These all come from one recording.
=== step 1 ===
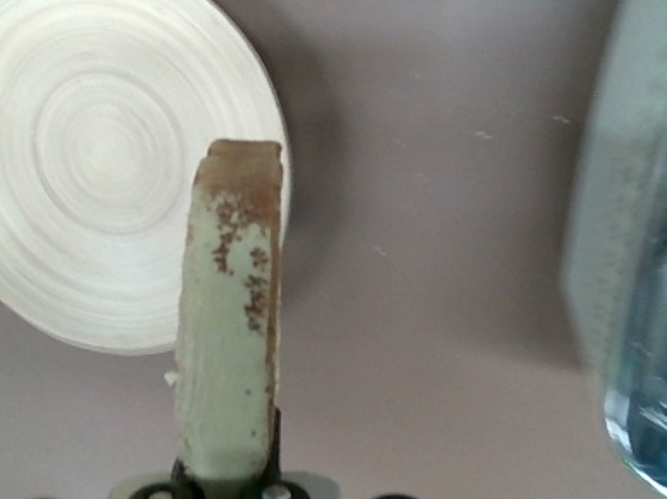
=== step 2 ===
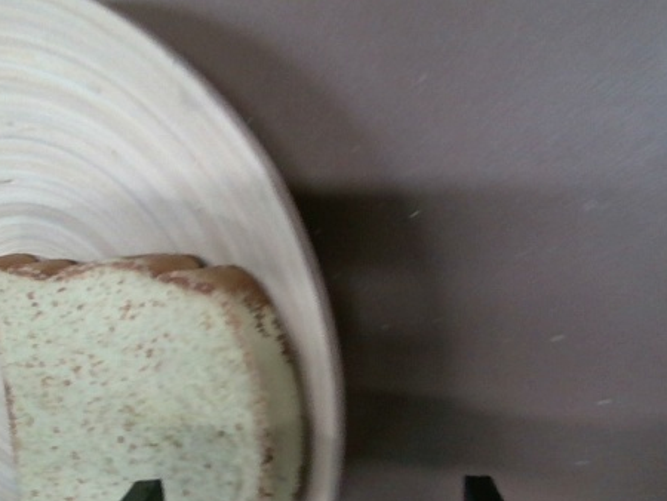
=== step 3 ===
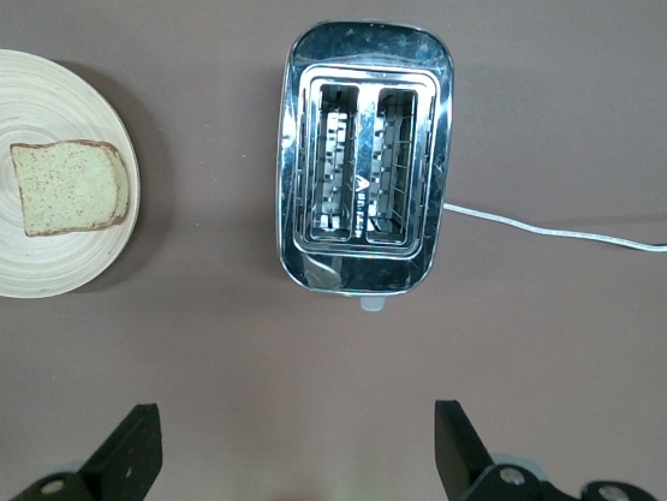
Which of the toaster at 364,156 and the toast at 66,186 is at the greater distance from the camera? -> toast
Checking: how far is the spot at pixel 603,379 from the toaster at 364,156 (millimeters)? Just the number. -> 506
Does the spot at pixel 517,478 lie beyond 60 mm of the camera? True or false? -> true
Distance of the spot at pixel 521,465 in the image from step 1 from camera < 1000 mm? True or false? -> true
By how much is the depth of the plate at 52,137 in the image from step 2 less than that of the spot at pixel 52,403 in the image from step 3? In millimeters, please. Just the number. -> 436
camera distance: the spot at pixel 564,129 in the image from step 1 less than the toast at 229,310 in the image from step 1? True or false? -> false
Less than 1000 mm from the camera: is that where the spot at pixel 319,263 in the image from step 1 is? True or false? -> true
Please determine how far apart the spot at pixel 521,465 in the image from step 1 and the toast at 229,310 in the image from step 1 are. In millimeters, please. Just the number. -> 459
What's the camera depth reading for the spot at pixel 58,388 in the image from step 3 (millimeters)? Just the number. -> 660
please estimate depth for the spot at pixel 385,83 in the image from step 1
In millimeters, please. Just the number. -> 447
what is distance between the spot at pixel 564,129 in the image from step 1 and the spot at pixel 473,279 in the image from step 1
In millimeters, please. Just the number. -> 119
